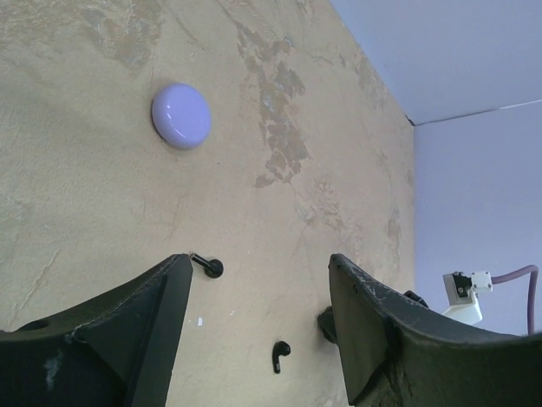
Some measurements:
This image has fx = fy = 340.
depth of the point at (364,318) (centimeters): 9.2
the point at (33,47) to the point at (16,288) dist (centimeters): 13.8
the point at (3,101) distance from viewpoint (centimeters): 18.4
